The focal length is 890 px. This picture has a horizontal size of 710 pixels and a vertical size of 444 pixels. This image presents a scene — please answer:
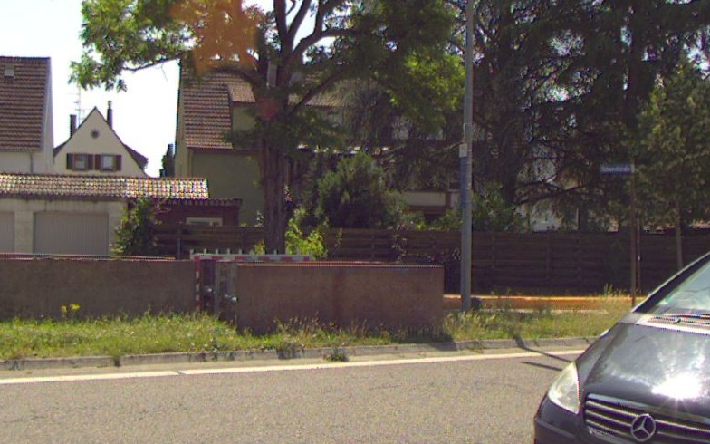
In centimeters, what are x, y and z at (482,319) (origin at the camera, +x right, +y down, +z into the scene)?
(179, 135, 1301)

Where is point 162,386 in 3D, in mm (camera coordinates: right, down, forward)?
(-1751, 1427, 7923)

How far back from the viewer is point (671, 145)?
25.6 meters

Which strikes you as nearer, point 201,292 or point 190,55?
point 201,292

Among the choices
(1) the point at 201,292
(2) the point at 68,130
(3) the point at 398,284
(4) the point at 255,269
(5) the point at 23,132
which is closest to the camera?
(4) the point at 255,269

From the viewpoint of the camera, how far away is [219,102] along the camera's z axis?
4990cm

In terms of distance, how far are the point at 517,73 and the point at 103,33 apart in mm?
21553

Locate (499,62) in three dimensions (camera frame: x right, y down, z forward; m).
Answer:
(5.20, -5.62, 33.36)

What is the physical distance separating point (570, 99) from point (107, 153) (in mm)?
50463

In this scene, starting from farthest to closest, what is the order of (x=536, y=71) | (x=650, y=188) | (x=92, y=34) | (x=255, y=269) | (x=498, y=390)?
(x=536, y=71) → (x=650, y=188) → (x=92, y=34) → (x=255, y=269) → (x=498, y=390)

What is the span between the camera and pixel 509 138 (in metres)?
32.7

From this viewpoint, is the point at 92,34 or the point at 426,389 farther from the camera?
the point at 92,34

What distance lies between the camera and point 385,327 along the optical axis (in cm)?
1179

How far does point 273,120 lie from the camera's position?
68.4 ft

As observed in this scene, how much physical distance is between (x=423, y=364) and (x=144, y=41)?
37.2 ft

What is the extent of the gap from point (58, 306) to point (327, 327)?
3759mm

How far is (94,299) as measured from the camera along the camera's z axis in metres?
12.3

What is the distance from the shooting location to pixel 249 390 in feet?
25.6

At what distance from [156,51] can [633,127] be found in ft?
46.2

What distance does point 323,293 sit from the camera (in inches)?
470

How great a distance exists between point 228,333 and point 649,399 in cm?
661

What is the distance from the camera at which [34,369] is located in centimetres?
829

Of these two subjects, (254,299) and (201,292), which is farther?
(201,292)
